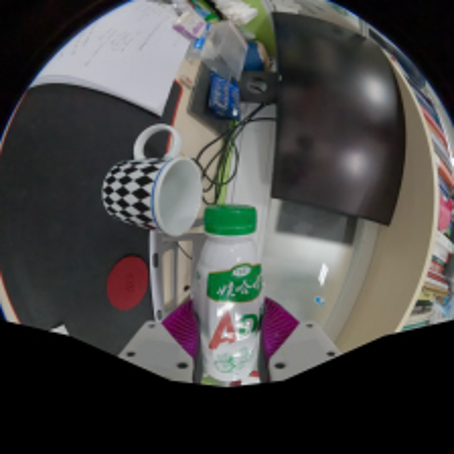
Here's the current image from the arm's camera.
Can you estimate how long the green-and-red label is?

Roughly 3.3 cm

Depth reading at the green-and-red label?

Roughly 10.1 cm

